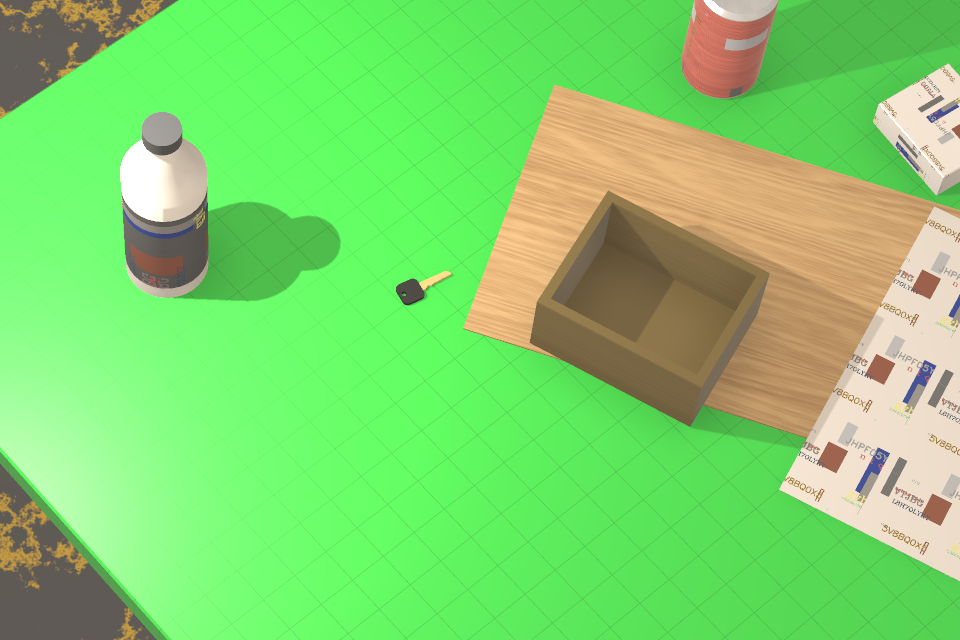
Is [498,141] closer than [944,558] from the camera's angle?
No

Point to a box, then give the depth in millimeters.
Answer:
(926, 127), 2523 millimeters

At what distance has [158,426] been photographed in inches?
93.57

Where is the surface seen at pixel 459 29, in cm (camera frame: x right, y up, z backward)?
(-1.7, 24.3, -257.3)

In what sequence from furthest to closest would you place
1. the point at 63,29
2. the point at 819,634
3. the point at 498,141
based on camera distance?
1. the point at 63,29
2. the point at 498,141
3. the point at 819,634

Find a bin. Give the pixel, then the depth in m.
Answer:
(648,308), 2.452 m

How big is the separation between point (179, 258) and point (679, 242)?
15.42 inches

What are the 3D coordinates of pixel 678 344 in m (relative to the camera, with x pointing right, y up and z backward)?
(0.157, -0.019, -2.438)

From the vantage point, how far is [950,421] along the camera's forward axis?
7.957ft

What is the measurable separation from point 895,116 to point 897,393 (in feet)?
0.800

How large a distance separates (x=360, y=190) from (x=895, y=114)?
444mm

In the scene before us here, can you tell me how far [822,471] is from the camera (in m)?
2.396

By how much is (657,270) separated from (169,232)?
15.77 inches

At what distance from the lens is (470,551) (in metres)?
2.344

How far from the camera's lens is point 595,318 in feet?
8.019

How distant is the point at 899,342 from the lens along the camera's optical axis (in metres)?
2.456

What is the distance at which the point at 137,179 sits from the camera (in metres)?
2.304

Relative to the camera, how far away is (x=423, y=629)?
231.1 centimetres

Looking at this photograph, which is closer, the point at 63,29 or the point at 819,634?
the point at 819,634
